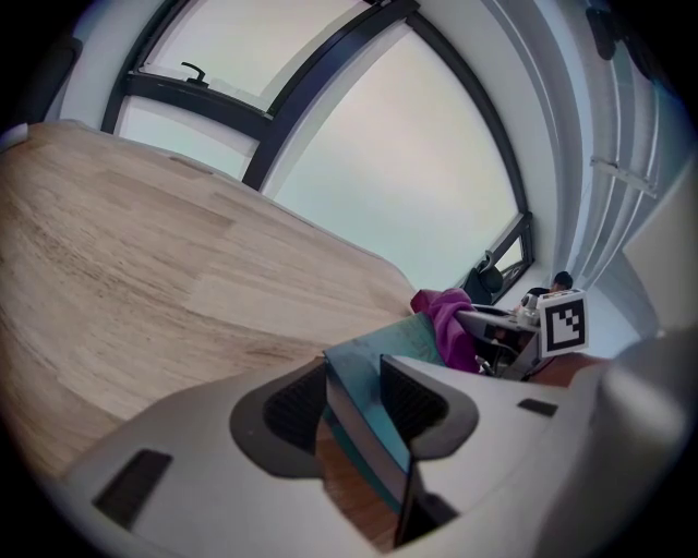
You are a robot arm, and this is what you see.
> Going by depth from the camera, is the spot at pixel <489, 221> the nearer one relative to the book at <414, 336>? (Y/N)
N
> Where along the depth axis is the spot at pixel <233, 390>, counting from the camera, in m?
0.049
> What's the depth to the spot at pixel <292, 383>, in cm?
6.1
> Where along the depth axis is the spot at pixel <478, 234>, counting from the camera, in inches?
39.6
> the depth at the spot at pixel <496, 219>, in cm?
95.3
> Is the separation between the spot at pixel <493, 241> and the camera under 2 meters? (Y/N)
Y
